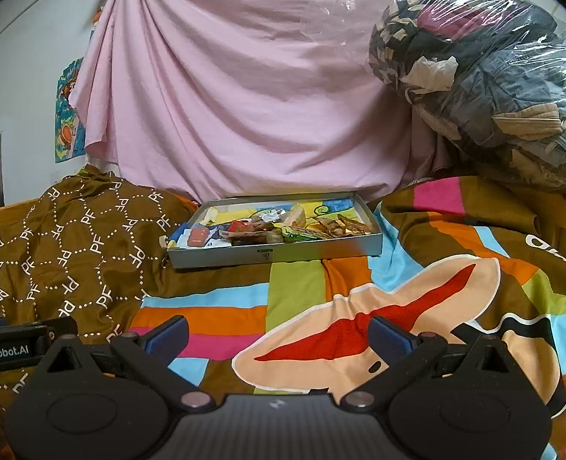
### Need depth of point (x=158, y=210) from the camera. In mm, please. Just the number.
499

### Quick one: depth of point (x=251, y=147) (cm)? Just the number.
63.9

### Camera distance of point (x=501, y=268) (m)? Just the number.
0.239

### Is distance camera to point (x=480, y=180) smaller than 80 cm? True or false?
True

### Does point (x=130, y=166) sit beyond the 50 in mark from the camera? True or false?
False

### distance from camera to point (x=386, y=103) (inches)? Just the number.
24.0

